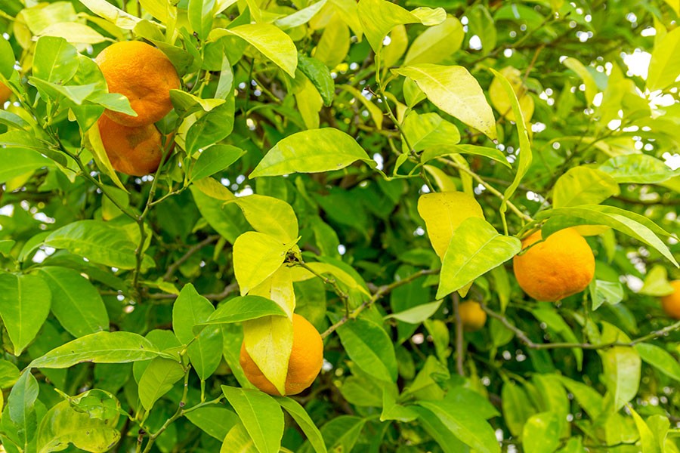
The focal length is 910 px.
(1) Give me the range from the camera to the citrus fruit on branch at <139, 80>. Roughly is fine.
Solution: ~28 inches
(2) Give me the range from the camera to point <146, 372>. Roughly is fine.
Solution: ~29 inches
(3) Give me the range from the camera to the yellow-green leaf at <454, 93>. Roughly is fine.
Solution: ~28 inches
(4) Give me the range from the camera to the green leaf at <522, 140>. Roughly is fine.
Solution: ~28 inches
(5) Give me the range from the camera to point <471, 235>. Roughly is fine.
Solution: ~27 inches
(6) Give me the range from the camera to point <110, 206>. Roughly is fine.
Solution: ~39 inches
